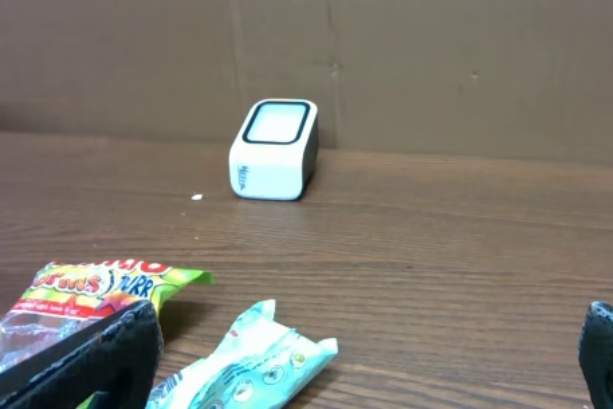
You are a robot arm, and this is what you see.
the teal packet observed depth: 26.1 cm
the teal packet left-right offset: 6.2 cm left
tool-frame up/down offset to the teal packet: 14.5 cm down
